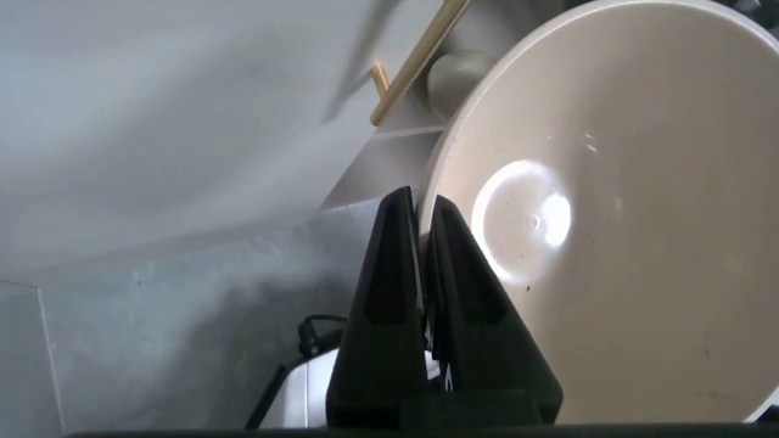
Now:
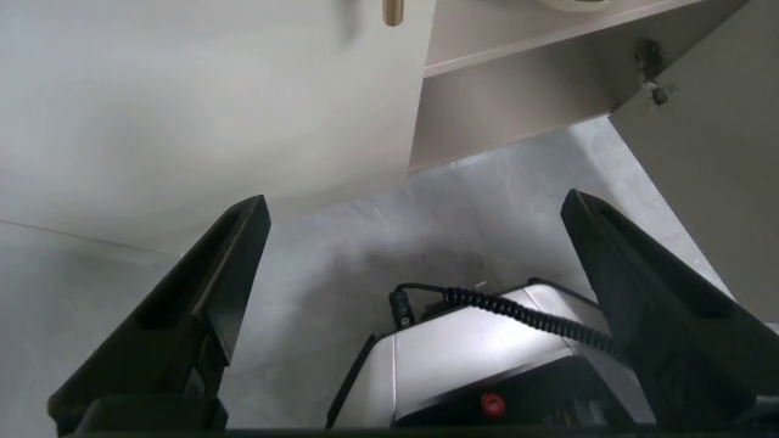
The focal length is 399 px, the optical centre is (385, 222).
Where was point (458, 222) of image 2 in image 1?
[348, 258]
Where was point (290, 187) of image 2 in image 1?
[209, 223]
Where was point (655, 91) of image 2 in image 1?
hidden
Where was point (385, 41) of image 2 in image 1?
[352, 125]
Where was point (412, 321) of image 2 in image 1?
[320, 350]
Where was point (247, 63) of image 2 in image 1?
[246, 130]
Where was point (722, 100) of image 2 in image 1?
hidden
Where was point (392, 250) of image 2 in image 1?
[287, 283]
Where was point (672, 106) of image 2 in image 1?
hidden
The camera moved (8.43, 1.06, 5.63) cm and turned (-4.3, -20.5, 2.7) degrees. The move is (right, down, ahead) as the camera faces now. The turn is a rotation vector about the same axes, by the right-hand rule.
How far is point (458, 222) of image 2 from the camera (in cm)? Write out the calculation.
Match in image 1: (348, 258)
Lens distortion: small
With the camera's turn undone = (348, 258) rotated by (4.3, 20.5, -2.7) degrees = (494, 227)
Disparity in x = 494 - 458 = 36 px
Pixels from centre = 494 - 385 = 109 px
Depth = (focal length * move right - pixels from centre * move ahead) / disparity = (399 * 8.43 - 109 * 5.63) / 36 = (3363.57 - 613.67) / 36 = 2749.9 / 36 = 76.4 cm
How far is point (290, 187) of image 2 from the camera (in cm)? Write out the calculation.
Match in image 1: (209, 223)
Lens distortion: small
With the camera's turn undone = (209, 223) rotated by (4.3, 20.5, -2.7) degrees = (361, 198)
Disparity in x = 361 - 290 = 71 px
Pixels from centre = 361 - 385 = -24 px
Depth = (focal length * move right - pixels from centre * move ahead) / disparity = (399 * 8.43 - (-24) * 5.63) / 71 = (3363.57 - (-135.12)) / 71 = 3498.69 / 71 = 49.3 cm
